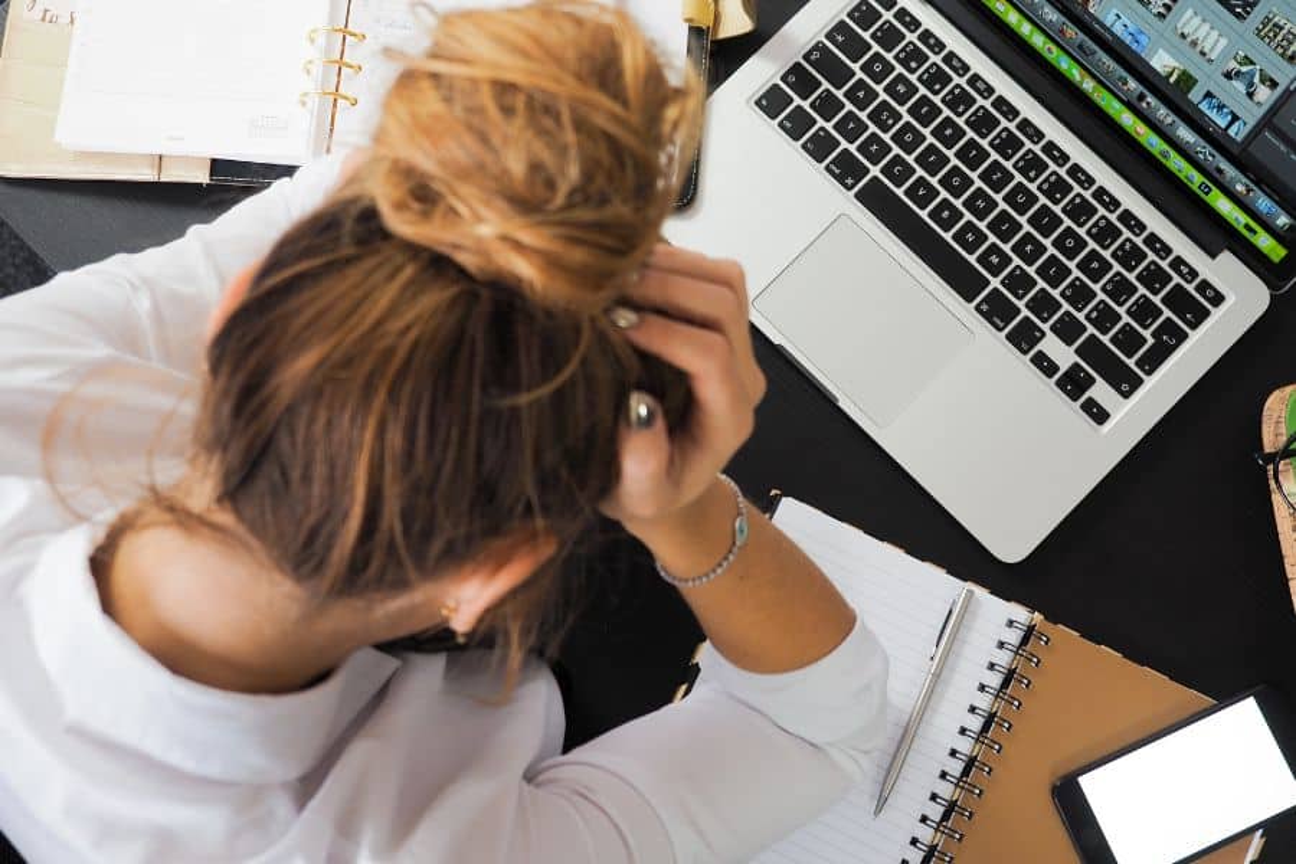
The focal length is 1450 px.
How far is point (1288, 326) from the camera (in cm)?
85.7
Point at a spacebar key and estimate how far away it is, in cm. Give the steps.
Position in the image: (922, 239)
Edges: (861, 186), (979, 293)
Size in the image = √((979 - 861)² + (293 - 186)²) = 159 px
Physical size ≈ 9.3 cm
Distance from the camera = focal length · physical size / size in the image = 1450 · 9.3 / 159 = 84.8 cm
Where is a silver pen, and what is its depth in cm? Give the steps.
Position in the image: (925, 691)
Edges: (876, 815), (968, 588)
Size in the image = √((968 - 876)² + (815 - 588)²) = 245 px
Physical size ≈ 13.6 cm
Distance from the camera = focal length · physical size / size in the image = 1450 · 13.6 / 245 = 80.5 cm
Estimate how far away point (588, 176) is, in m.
0.497
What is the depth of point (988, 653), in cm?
81.0
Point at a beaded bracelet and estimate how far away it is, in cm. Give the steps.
Position in the image: (727, 556)
Edges: (684, 586), (746, 501)
Size in the image = √((746 - 684)² + (586 - 501)²) = 105 px
Physical size ≈ 5.3 cm
Distance from the camera = focal length · physical size / size in the image = 1450 · 5.3 / 105 = 73.2 cm
